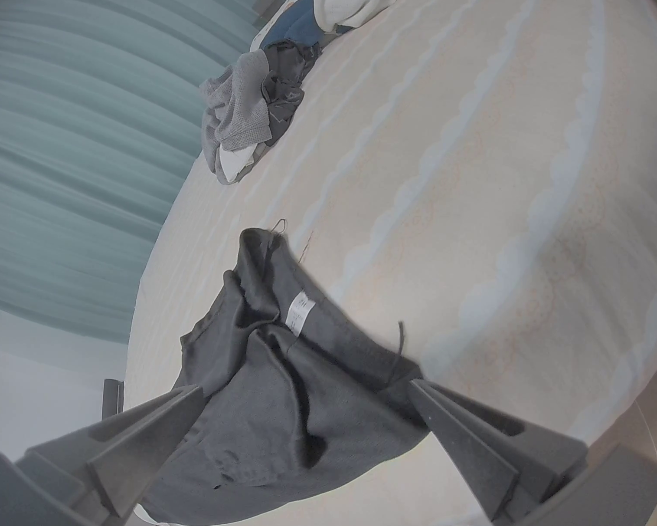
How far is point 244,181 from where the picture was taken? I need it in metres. 0.349 metres
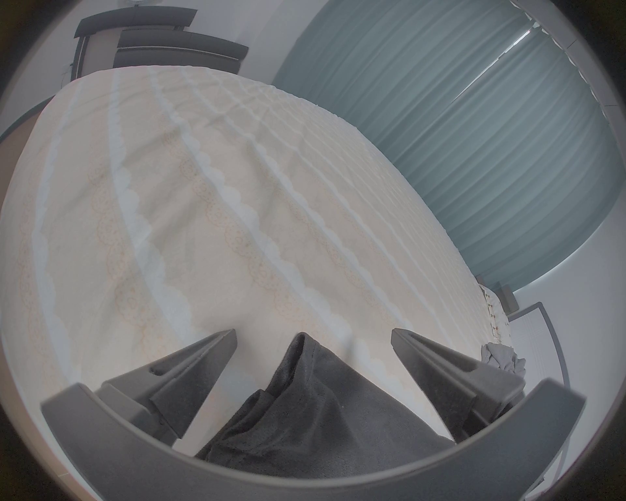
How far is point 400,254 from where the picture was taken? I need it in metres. 0.264 metres
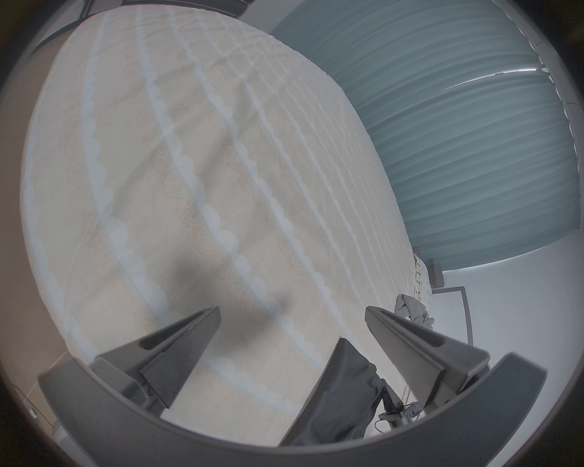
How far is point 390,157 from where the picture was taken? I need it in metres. 1.180 metres
